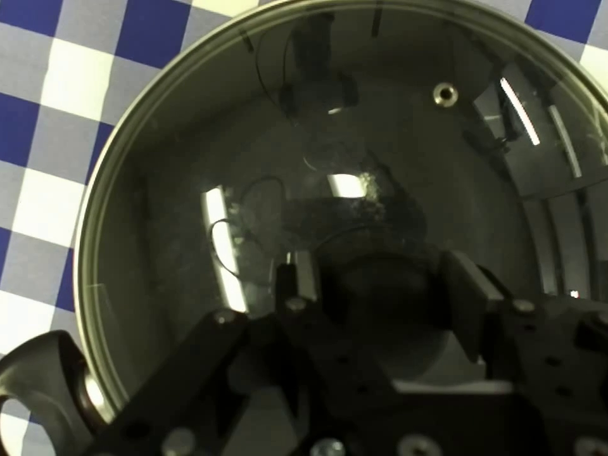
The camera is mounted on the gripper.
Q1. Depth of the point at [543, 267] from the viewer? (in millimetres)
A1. 209 millimetres

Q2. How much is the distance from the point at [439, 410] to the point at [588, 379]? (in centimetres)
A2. 3.1 centimetres

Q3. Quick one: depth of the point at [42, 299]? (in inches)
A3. 12.5 inches

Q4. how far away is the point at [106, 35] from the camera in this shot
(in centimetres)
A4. 29.5 centimetres

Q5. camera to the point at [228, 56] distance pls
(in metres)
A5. 0.197 metres

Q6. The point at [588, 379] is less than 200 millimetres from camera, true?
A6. yes

